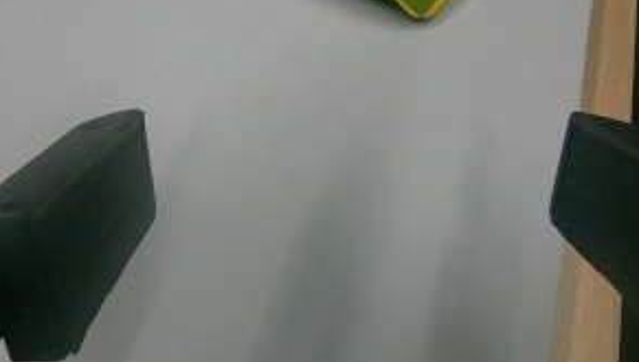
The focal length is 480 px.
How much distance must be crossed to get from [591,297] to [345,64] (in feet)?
0.34

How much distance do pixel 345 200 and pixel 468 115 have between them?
0.05 metres

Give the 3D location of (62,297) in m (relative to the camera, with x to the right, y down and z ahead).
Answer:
(-0.037, 0.017, 0.069)

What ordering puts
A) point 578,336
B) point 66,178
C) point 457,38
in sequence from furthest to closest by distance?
point 457,38 > point 578,336 > point 66,178

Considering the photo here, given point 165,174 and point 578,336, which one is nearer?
point 578,336

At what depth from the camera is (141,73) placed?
0.17 meters

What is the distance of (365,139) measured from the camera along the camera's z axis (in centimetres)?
15.2

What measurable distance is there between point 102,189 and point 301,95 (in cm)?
9.3

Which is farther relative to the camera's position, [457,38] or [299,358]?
[457,38]

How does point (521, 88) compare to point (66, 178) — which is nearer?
point (66, 178)

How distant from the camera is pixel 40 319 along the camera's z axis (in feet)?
0.22

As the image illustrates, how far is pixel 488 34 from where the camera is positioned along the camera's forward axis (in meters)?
0.17

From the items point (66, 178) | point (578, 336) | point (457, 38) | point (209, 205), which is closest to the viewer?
point (66, 178)

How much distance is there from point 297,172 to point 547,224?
74 mm

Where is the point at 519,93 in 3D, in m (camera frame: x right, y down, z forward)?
(0.066, -0.029, 0.154)

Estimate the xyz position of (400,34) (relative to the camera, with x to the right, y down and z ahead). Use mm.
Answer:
(30, -54, 170)

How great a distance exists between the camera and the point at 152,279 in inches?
5.40

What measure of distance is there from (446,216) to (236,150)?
6.9 centimetres

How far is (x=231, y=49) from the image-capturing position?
0.571 ft

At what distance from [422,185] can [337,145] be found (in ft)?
0.10

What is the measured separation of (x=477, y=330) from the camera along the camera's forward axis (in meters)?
0.12

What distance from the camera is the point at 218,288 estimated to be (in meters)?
0.13

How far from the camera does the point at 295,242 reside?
0.14 m
